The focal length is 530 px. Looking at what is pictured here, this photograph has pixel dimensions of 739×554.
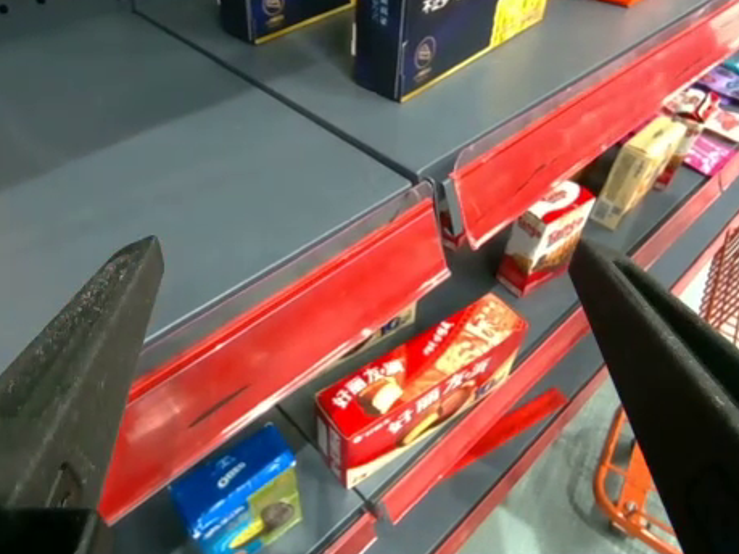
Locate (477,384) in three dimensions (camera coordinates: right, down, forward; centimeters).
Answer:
(11.7, 11.7, 59.2)

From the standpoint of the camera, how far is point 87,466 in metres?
0.083

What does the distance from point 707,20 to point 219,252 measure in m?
0.396

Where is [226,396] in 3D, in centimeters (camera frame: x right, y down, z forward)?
(-5.0, 4.2, 18.4)

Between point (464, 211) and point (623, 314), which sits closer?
point (623, 314)

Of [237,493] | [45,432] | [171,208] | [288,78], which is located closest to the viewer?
[45,432]

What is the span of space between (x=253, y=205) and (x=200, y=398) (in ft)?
0.274

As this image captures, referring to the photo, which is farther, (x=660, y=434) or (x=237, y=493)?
(x=237, y=493)

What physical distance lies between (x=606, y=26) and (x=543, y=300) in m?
0.444

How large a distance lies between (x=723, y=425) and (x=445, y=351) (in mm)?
458

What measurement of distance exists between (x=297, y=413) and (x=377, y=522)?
14.0 centimetres

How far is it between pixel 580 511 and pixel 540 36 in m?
0.944

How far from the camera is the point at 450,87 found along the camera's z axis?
0.296 metres

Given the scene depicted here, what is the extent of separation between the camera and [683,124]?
31.79 inches

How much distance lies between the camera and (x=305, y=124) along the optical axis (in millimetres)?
265

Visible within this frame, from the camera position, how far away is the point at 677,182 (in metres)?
0.912

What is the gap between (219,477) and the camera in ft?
1.342

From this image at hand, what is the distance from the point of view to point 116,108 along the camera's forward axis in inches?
10.64

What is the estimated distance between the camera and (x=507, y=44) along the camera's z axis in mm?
338

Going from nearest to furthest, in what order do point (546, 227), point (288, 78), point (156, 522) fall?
1. point (288, 78)
2. point (156, 522)
3. point (546, 227)

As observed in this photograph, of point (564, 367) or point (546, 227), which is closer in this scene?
point (546, 227)

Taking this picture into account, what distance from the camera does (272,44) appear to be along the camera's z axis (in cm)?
32.9

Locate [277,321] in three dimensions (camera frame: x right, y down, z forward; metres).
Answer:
(-0.034, 0.016, 0.194)
